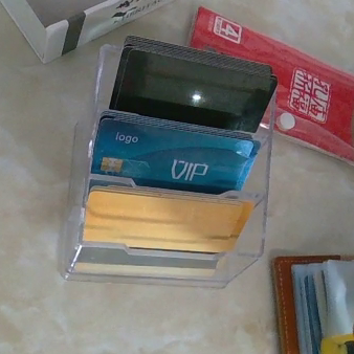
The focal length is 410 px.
Camera-to-point at 219,337 range? Answer: 26.1 centimetres
Find the real distance, not the image one, between the point at 178,21 and the point at 237,235. Answer: 16.3 centimetres
Which is at less depth: the point at 178,21 or the point at 164,260? Answer: the point at 164,260
How far away does the point at 271,331 sit from the point where this was shot? Answer: 27.5 centimetres
Can you tell if the point at 168,325 is more than 34 centimetres away from the camera? Answer: no
How far does the point at 237,235 lie from the point of view of this shot? Answer: 24.4 centimetres
